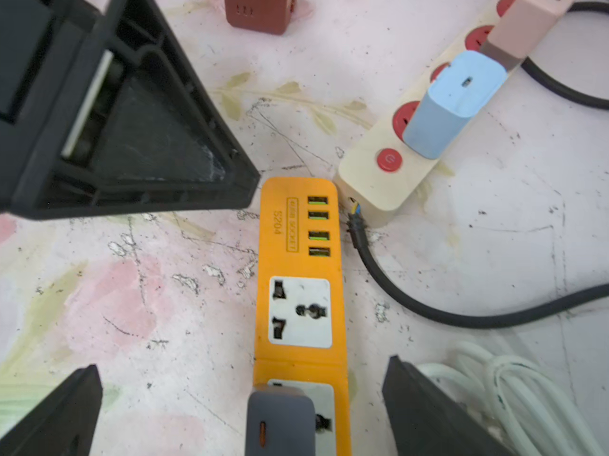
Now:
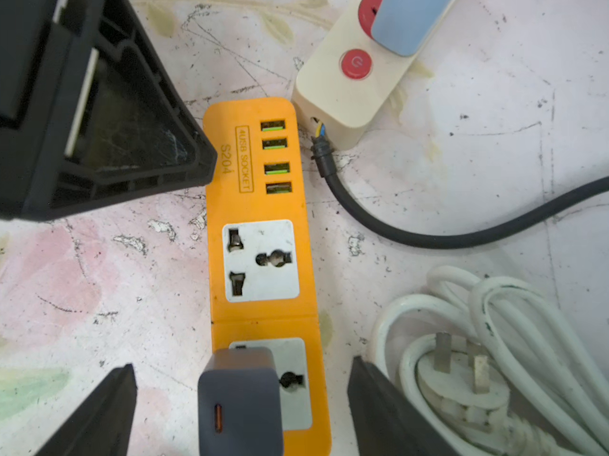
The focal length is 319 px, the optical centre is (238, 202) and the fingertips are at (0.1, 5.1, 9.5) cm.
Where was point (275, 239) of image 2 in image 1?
[314, 294]
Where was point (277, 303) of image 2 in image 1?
[312, 351]
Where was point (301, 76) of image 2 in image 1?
[342, 164]
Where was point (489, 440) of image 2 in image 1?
out of view
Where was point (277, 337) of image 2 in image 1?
[309, 381]
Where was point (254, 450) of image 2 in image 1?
out of view
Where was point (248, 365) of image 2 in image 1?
[290, 393]
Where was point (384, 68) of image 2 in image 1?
[413, 166]
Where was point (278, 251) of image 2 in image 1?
[315, 305]
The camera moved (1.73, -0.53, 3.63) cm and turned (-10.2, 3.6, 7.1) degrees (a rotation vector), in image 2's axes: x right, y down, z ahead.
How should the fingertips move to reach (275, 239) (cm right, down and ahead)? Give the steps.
Match in image 1: (314, 294)
Lens distortion: small
With the camera's turn undone = (314, 294) rotated by (10.2, -3.6, -7.1) degrees = (298, 226)
Parallax in x = 298 - 275 = 23 px
Pixels from centre = 298 - 238 = 60 px
Depth = (focal length · move right - pixels from centre · move ahead) / parallax = (319 · 1.73 - 60 · 3.63) / 23 = (551.87 - 217.8) / 23 = 334.07 / 23 = 14.5 cm
Right of the camera = (x - centre x) · depth / focal length = (275 - 238) · 14.5 / 319 = 1.7 cm
Down from the camera = (y - centre y) · depth / focal length = (239 - 202) · 14.5 / 319 = 1.7 cm
From the fingertips = (right, down, depth) - fingertips = (1.7, 1.7, 14.5) - (0.1, 5.1, 9.5) = (1.6, -3.4, 5.0) cm
Between the fingers? no
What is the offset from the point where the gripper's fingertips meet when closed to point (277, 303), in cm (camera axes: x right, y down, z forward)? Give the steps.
Match in image 1: (312, 351)
Lens distortion: small, but non-square pixels can throw off triangulation
Depth ≈ 14.5 cm
Right of the camera ≈ 1.8 cm
Down from the camera ≈ 4.3 cm
From the fingertips = (right, down, depth) - fingertips = (1.8, 4.3, 14.5) - (0.1, 5.1, 9.5) = (1.7, -0.8, 5.0) cm
Between the fingers? no
